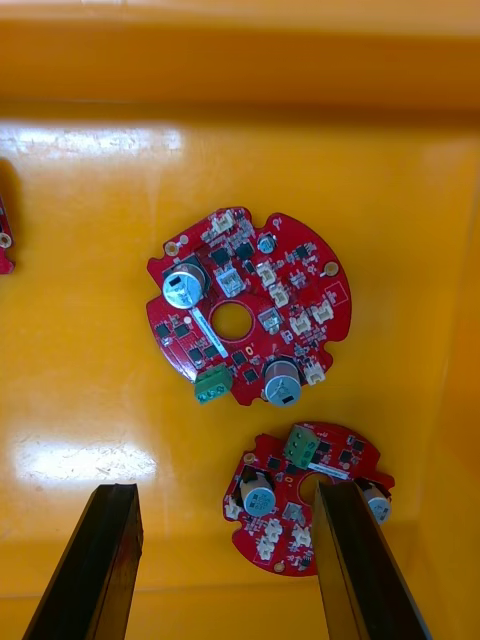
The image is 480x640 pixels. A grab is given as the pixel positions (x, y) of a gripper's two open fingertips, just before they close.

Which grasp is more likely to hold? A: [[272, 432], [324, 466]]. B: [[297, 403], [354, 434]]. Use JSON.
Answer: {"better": "A", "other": "misses"}

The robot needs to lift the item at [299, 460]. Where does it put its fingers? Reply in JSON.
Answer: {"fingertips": [[273, 433], [327, 463]]}

